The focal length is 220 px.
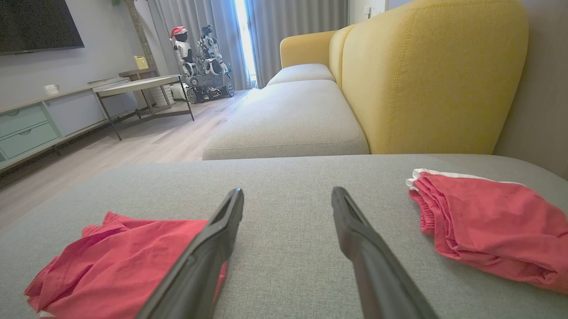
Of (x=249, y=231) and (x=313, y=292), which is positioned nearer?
(x=313, y=292)

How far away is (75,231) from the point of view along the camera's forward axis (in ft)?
1.202

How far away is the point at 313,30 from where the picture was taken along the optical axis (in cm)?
327.3

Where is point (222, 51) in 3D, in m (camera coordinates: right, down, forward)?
(-0.999, -2.040, 3.519)

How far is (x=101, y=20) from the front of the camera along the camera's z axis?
8.049 ft

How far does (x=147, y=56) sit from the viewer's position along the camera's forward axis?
118.91 inches

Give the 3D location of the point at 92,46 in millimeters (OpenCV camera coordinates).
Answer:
(-2157, -1470, 2344)

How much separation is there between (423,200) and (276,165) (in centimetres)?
28.4

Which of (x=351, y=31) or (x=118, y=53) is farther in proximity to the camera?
(x=118, y=53)

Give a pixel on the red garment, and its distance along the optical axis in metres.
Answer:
(120, 257), 0.252 metres

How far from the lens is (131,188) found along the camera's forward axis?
0.468m

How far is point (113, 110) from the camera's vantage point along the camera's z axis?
7.537 feet

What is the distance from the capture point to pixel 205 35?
125.68 inches

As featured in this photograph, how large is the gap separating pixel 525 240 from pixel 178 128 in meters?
2.454

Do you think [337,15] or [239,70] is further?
[239,70]

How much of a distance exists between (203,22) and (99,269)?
4.113m

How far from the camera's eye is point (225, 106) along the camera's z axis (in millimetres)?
2801

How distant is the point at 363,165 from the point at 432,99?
26.9cm
